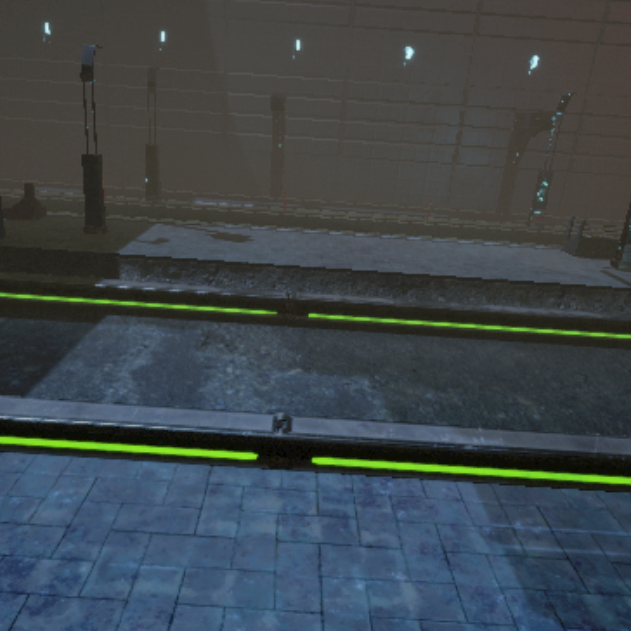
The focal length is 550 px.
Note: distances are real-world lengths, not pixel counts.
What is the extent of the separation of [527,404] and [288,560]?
753 cm

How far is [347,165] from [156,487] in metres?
25.6

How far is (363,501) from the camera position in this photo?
617 centimetres

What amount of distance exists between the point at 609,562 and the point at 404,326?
9215 millimetres

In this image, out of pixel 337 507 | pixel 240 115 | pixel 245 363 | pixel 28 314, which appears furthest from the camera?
pixel 240 115

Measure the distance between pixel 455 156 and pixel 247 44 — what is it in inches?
472

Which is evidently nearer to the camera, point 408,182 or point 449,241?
point 449,241

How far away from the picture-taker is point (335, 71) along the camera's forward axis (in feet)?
91.9

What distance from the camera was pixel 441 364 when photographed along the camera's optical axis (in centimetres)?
1281

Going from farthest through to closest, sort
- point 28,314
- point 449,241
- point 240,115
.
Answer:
1. point 240,115
2. point 449,241
3. point 28,314

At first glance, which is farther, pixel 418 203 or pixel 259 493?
pixel 418 203

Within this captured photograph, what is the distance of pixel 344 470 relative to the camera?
820 centimetres

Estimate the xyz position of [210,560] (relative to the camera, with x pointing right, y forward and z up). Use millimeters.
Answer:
(-996, 5128, -2315)

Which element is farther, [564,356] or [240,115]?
[240,115]

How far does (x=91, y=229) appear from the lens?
58.3ft

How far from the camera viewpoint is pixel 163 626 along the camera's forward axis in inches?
174

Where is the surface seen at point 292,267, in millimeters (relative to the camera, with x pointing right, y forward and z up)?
(-708, 16041, 1361)

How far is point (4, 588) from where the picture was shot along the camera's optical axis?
4.60 m

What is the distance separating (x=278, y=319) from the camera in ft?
47.3

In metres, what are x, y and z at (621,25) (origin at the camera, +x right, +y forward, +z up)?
(14.63, 27.74, 13.92)

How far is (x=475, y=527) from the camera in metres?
5.93

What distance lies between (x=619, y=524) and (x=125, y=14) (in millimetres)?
29536

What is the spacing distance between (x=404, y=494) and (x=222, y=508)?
2075 millimetres
